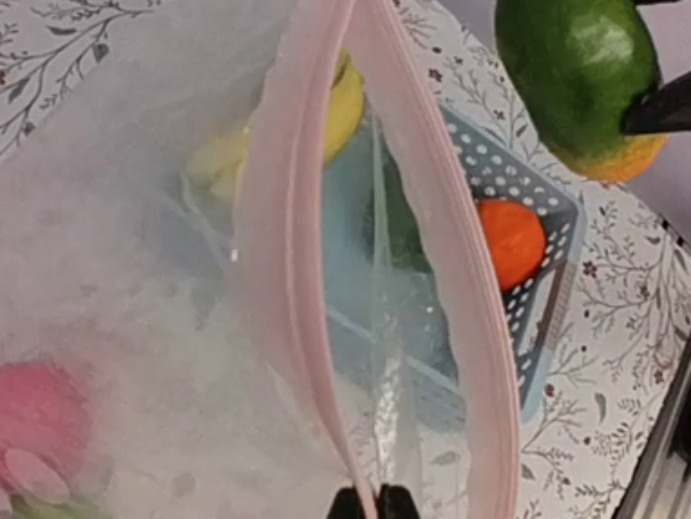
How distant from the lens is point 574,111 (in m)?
0.178

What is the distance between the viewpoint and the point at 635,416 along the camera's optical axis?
51.2 centimetres

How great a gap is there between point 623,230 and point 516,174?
0.691 feet

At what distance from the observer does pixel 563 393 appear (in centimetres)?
49.3

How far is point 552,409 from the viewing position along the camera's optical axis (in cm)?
48.2

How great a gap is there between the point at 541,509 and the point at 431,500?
3.97 inches

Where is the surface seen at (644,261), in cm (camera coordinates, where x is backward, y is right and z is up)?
(-60.8, 31.9, -0.7)

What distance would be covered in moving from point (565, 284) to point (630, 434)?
0.184 meters

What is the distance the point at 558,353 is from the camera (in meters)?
0.509

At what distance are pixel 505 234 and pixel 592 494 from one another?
0.761 feet

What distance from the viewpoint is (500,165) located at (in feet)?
1.582

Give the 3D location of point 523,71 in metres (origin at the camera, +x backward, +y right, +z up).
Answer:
(-0.182, 0.056, 0.059)

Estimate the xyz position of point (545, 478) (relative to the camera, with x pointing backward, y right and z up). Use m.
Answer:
(-0.452, 0.156, -0.176)

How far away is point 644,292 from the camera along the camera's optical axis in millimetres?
586

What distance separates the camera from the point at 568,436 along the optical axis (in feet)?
1.562

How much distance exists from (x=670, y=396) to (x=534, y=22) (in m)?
0.498

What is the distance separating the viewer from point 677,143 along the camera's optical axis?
0.652 m
